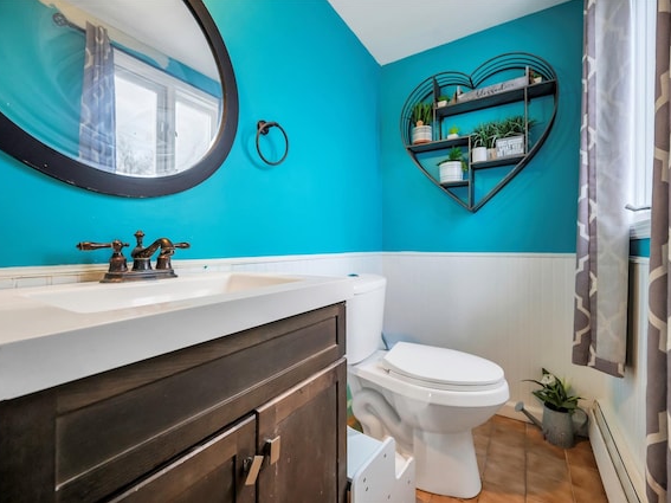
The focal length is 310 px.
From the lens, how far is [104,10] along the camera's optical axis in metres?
0.79

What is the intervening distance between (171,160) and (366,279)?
33.4 inches

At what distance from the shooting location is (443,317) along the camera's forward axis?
1866 millimetres

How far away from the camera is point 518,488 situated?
1175 millimetres

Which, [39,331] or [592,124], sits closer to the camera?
[39,331]

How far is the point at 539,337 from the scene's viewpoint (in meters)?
1.61

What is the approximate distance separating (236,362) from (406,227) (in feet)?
5.56

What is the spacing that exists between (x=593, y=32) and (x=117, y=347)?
1822 mm

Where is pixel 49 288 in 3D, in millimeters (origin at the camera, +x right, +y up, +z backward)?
(-584, -75, -649)

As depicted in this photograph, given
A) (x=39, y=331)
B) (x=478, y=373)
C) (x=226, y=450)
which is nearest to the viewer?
(x=39, y=331)

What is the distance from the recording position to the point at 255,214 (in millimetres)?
1180

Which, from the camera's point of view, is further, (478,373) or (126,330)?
(478,373)

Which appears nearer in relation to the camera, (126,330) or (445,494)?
(126,330)

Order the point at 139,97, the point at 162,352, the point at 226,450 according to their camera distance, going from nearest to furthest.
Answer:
the point at 162,352 → the point at 226,450 → the point at 139,97

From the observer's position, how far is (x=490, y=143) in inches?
67.4

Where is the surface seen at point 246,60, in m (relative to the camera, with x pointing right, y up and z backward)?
(-0.32, 0.70, -1.15)

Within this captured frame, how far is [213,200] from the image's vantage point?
3.39 ft

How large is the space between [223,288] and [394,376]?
0.74 metres

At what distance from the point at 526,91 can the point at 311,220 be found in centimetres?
130

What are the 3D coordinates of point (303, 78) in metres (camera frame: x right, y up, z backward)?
(-0.14, 0.79, -1.42)

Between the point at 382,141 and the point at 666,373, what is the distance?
1884 millimetres

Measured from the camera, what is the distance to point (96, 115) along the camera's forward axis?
0.76 m

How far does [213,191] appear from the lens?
1.03 meters
